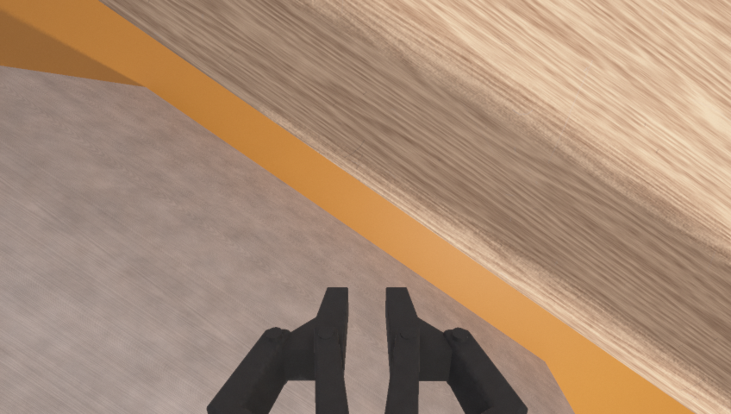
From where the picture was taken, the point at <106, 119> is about 829 mm away.
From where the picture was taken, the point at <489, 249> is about 270 mm away.
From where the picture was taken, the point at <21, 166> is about 546 mm away.
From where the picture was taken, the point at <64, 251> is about 464 mm away.
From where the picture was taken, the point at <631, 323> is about 269 mm away.
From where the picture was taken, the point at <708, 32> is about 222 mm away.
